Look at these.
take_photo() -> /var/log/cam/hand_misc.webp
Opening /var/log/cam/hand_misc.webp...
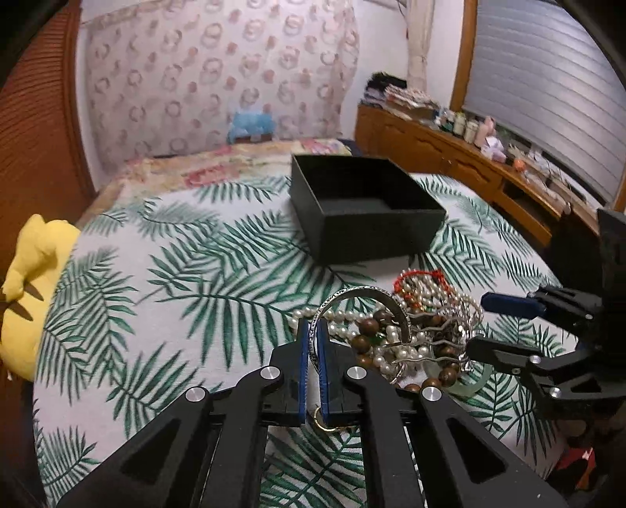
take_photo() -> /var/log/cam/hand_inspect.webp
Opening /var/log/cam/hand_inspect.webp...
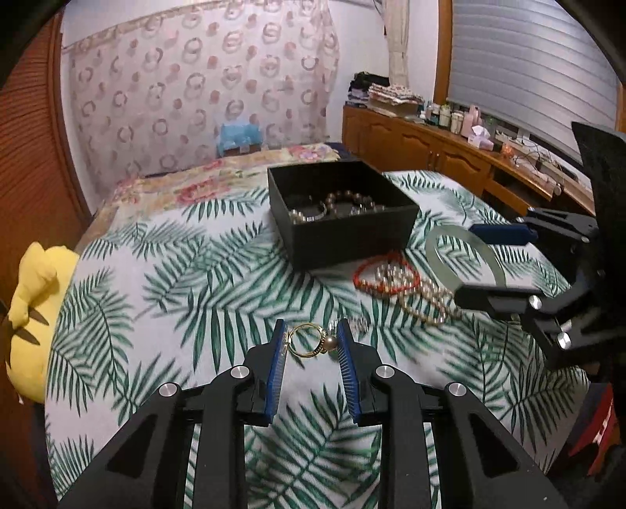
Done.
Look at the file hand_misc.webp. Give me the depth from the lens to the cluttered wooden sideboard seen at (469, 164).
107.6cm
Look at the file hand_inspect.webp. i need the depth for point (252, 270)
22.6cm
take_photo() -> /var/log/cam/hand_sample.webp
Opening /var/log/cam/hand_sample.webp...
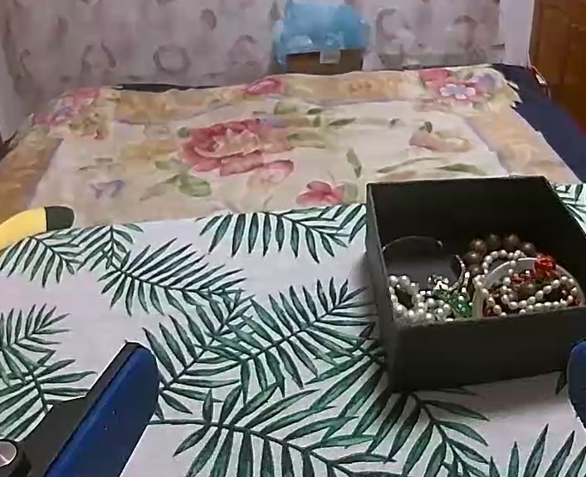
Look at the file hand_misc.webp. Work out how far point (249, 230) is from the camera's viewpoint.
24.4cm
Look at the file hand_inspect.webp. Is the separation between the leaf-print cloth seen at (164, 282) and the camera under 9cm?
no
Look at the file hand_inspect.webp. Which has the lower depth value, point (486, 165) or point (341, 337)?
point (341, 337)
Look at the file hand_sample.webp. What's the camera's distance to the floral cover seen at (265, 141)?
116.9cm
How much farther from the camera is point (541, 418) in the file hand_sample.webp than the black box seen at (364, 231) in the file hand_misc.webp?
4.7cm
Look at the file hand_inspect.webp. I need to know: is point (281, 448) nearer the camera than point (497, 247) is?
yes
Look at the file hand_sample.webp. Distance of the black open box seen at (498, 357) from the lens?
25.1cm
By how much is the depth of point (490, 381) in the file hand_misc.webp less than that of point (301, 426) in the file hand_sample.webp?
11.7cm
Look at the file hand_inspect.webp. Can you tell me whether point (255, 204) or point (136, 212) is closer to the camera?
point (255, 204)
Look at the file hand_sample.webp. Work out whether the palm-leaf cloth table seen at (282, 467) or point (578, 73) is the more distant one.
point (578, 73)
